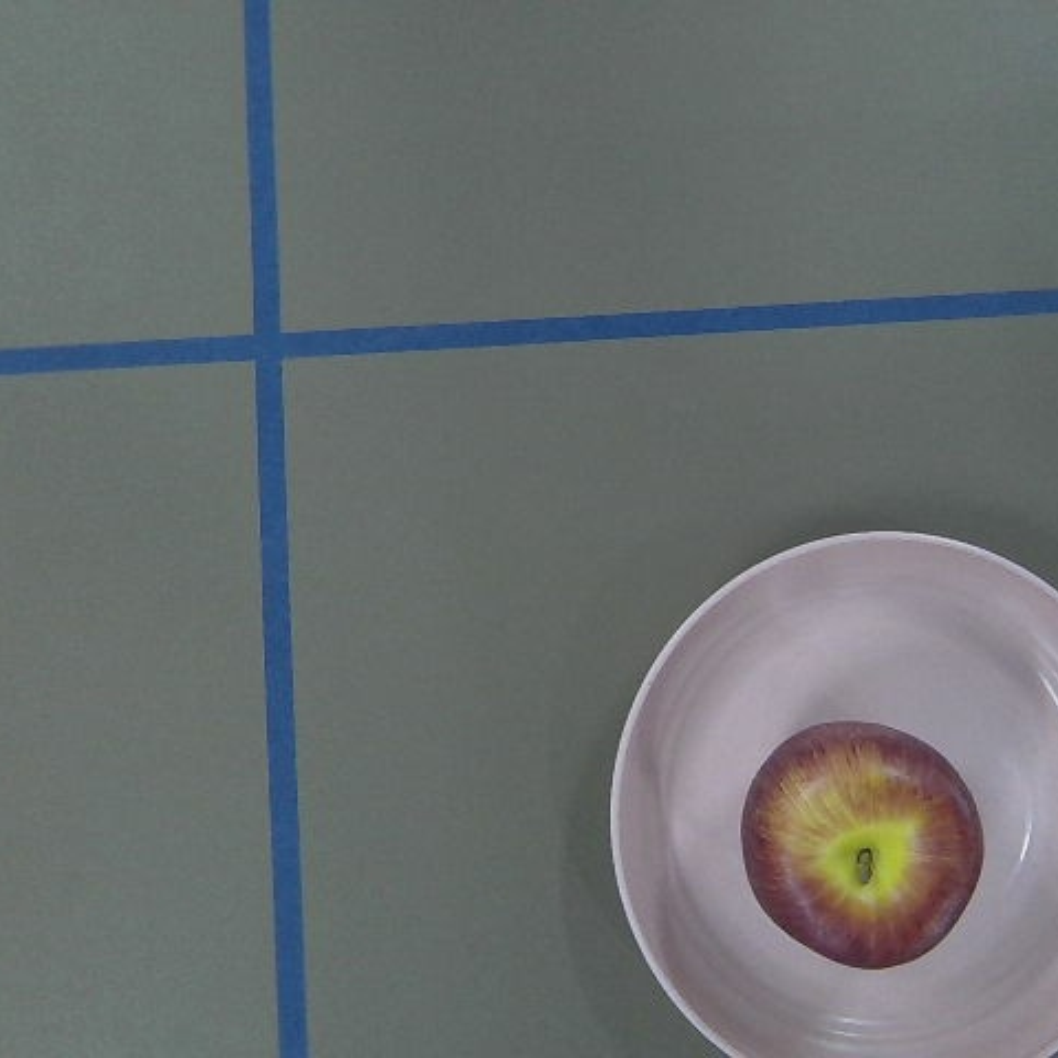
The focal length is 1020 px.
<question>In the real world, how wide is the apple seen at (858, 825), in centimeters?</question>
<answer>Side to side, the width of the apple seen at (858, 825) is about 7.6cm.</answer>
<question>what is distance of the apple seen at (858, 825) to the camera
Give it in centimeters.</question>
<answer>The camera sees the apple seen at (858, 825) at a depth of 32.1cm.</answer>
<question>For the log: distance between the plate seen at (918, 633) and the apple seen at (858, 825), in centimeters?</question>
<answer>The segment joining the plate seen at (918, 633) and the apple seen at (858, 825) has a length of 9.7cm.</answer>
